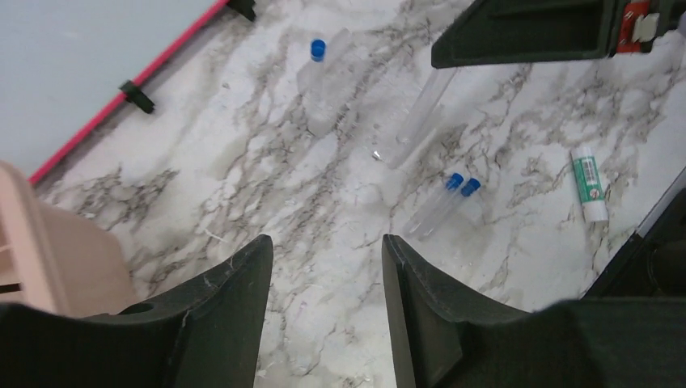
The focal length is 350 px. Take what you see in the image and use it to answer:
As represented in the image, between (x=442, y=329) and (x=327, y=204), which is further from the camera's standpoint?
(x=327, y=204)

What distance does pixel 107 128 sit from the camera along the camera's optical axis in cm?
35.4

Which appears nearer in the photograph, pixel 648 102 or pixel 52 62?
pixel 52 62

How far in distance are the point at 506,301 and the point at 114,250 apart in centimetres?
37.2

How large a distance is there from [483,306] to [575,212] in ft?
1.208

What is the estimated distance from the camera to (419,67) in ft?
1.296

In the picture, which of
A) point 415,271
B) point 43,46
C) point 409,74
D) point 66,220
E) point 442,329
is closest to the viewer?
point 442,329

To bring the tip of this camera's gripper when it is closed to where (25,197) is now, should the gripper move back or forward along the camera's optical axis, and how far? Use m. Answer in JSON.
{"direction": "forward", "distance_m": 0.049}

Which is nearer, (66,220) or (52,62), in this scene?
(66,220)

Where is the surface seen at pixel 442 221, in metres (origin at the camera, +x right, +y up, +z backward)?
(0.098, -0.023, -0.358)

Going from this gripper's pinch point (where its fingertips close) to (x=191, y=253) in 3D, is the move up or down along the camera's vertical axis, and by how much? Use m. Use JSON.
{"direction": "down", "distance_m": 0.034}

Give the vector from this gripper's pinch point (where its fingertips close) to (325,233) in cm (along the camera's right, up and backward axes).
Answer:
(-1.3, -1.6, -19.8)

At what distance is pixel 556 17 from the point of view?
16.3cm

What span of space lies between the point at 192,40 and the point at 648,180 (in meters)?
0.528

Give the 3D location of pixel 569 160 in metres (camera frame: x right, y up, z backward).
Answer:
(0.247, 0.042, -0.384)

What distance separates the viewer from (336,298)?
334mm

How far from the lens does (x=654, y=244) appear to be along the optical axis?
1.168 ft

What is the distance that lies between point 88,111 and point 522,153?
439 mm

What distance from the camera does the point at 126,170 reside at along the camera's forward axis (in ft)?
1.136

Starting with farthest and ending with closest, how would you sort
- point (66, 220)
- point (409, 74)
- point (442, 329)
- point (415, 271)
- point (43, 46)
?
point (409, 74), point (43, 46), point (66, 220), point (415, 271), point (442, 329)

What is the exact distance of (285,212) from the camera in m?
0.349

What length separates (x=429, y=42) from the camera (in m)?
0.403

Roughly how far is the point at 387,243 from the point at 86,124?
13.16 inches

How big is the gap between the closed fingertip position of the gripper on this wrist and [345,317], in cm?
20.5

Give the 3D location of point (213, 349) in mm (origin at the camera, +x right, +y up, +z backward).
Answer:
(-30, -34, -79)

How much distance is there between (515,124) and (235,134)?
0.305 metres

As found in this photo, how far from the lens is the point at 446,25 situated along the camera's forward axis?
41.0cm
